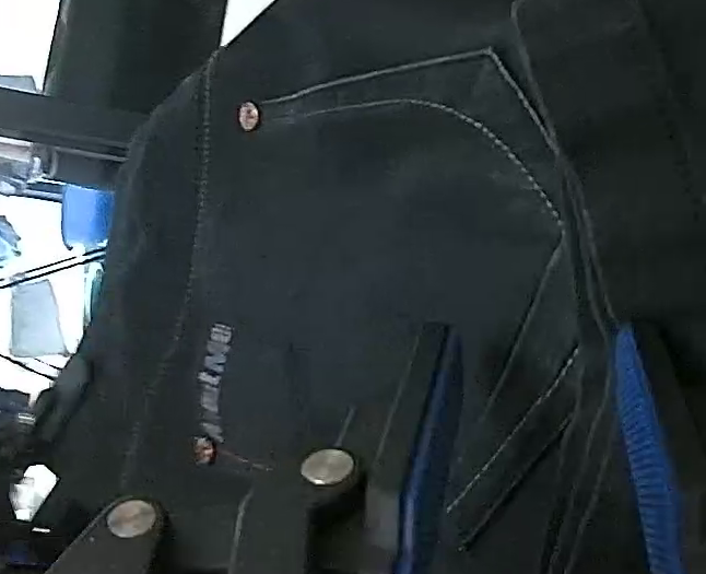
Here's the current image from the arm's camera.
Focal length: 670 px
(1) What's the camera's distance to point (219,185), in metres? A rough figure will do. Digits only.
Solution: 0.28
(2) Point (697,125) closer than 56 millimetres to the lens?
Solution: no
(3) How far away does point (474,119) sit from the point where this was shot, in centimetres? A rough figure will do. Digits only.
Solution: 17
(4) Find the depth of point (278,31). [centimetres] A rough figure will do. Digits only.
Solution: 24
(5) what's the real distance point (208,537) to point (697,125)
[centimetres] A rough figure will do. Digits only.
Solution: 12
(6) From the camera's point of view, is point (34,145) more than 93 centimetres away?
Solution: yes
